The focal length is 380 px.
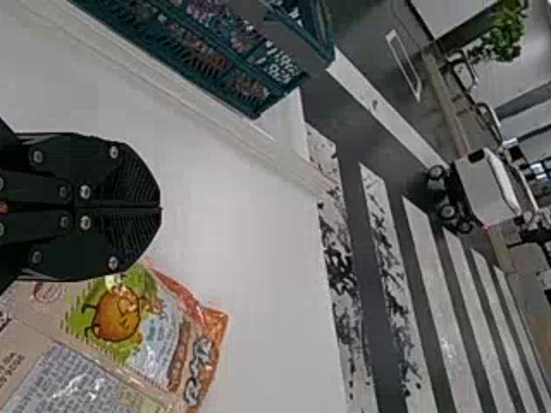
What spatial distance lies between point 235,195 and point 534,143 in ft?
49.837

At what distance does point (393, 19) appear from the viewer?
6.785 m

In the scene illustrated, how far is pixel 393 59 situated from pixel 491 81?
8.011 meters

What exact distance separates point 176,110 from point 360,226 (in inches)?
84.89

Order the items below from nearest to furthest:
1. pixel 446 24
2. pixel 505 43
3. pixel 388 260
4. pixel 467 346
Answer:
pixel 388 260
pixel 467 346
pixel 505 43
pixel 446 24

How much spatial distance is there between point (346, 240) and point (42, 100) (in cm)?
207.5

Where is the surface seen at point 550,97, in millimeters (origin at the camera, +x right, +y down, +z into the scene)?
(8783, -3503, 11825)

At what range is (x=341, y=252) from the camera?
2.190 metres

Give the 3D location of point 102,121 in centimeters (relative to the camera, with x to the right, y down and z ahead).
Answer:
(-18.2, -9.0, 39.1)

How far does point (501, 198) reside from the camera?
3.714 m

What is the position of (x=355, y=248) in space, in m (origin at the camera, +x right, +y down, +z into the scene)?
(0.498, 0.263, 2.333)

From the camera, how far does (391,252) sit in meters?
2.724

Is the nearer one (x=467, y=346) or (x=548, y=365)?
(x=467, y=346)

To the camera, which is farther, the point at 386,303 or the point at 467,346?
the point at 467,346

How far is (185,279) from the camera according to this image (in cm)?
39.2

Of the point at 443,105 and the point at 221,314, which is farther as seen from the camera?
the point at 443,105

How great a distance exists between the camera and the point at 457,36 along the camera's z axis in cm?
915.4

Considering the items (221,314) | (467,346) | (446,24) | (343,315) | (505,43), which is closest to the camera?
(221,314)

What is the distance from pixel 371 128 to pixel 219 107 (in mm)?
3162

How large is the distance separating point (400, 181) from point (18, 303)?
3517mm

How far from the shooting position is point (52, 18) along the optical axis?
0.377 metres

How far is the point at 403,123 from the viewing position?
4.443 m

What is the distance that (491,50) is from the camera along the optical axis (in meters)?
7.059
